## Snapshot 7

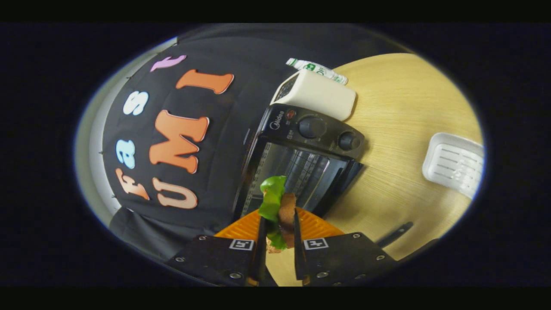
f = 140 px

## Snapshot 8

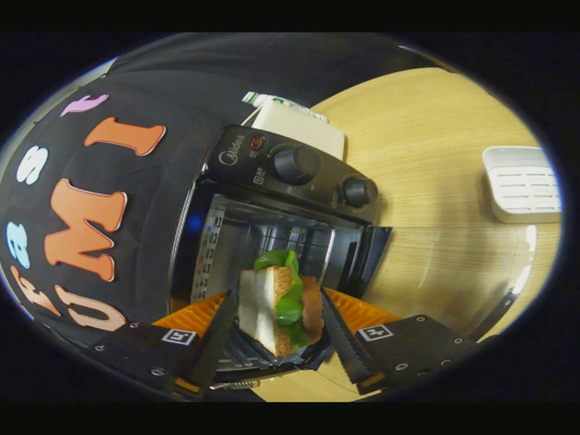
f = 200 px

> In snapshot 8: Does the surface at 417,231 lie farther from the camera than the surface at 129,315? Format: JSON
{"answer": false}
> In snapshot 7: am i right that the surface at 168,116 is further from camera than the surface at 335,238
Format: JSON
{"answer": true}
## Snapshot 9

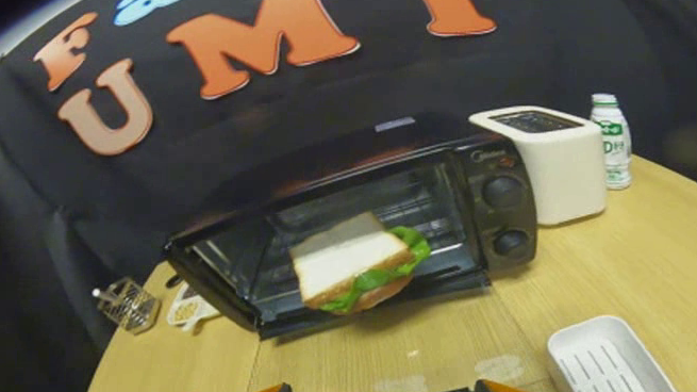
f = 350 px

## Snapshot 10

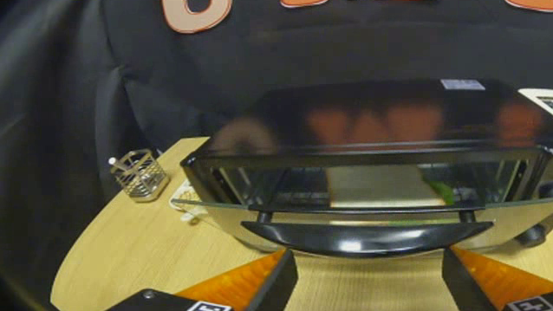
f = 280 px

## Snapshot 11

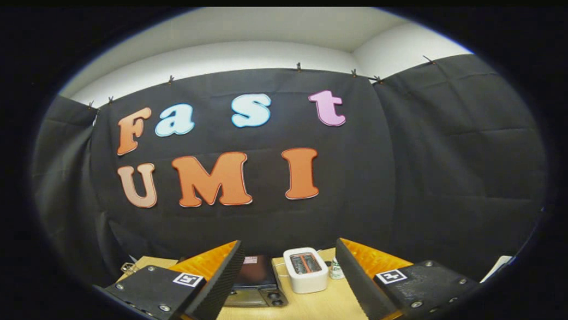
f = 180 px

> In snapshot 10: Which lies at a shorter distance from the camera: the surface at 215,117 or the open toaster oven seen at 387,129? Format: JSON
{"answer": "open toaster oven seen at 387,129"}
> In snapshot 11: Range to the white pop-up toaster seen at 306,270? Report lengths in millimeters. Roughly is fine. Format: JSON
{"answer_mm": 499}
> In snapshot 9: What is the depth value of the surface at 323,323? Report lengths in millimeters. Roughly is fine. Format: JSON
{"answer_mm": 384}
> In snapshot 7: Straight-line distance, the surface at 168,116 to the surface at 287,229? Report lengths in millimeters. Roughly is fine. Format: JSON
{"answer_mm": 710}
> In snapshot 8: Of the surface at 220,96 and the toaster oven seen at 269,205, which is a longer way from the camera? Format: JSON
{"answer": "surface at 220,96"}
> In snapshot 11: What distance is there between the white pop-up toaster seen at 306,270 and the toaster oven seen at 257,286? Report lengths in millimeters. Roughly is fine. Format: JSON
{"answer_mm": 196}
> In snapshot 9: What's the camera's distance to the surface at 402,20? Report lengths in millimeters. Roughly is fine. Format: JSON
{"answer_mm": 633}
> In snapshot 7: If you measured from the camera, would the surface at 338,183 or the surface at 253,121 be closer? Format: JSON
{"answer": "surface at 338,183"}
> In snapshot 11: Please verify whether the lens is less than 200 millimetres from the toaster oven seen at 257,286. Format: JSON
{"answer": false}
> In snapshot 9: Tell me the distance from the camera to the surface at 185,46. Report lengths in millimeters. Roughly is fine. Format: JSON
{"answer_mm": 670}
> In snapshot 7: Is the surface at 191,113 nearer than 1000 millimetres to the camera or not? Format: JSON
{"answer": true}
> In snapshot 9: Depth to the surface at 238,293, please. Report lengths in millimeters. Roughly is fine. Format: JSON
{"answer_mm": 388}
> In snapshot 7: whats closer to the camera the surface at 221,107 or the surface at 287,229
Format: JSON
{"answer": "surface at 287,229"}
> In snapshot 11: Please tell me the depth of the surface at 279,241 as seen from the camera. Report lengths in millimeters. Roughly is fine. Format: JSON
{"answer_mm": 765}
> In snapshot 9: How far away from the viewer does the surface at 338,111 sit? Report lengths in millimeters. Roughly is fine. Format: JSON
{"answer_mm": 753}
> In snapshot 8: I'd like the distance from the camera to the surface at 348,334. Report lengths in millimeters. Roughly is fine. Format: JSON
{"answer_mm": 73}
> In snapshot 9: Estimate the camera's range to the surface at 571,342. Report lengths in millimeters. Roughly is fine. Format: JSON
{"answer_mm": 229}
